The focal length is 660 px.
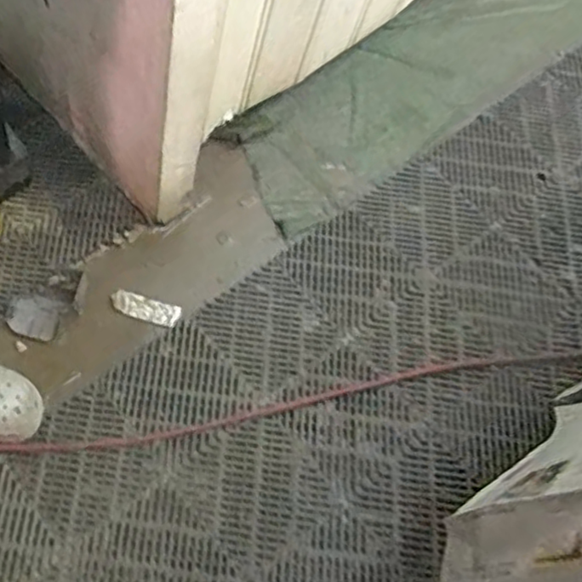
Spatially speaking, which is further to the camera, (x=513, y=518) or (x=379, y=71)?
(x=379, y=71)

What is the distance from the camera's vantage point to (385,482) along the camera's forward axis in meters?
1.074

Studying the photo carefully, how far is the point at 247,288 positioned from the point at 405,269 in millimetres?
283

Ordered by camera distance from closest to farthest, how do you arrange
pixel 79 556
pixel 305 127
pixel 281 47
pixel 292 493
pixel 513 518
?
pixel 513 518
pixel 79 556
pixel 292 493
pixel 281 47
pixel 305 127

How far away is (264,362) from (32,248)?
1.524 feet

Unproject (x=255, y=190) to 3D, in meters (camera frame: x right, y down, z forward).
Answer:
(-0.078, -0.194, 1.309)

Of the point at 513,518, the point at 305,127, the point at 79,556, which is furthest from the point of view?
the point at 305,127

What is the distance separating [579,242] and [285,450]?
658 mm

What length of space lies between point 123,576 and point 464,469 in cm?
55.1

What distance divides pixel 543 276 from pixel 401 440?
0.408 m

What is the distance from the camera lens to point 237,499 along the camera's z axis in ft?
3.362

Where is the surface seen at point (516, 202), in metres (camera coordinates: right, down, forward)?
(0.393, -0.159, 1.333)

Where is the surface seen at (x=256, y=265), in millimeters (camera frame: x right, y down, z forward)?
(-71, -44, 1221)

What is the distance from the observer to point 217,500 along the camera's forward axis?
1.016 meters

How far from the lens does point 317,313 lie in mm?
1197

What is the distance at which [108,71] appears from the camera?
98.1 centimetres

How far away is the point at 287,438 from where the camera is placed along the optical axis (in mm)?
1080

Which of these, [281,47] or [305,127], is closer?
[281,47]

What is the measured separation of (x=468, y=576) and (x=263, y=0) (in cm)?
84.1

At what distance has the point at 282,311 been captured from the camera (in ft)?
3.884

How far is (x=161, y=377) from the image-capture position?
1.094 meters

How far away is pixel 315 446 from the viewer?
3.554ft

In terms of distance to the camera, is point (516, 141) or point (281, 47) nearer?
point (281, 47)
